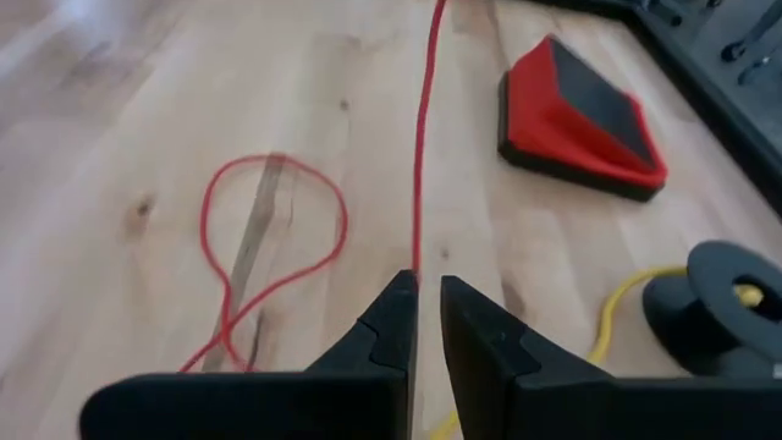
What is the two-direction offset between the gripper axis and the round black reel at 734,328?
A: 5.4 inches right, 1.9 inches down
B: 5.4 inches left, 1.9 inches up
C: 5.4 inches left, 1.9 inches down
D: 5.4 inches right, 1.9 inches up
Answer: A
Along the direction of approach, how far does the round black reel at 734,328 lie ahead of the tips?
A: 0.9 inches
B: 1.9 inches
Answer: B
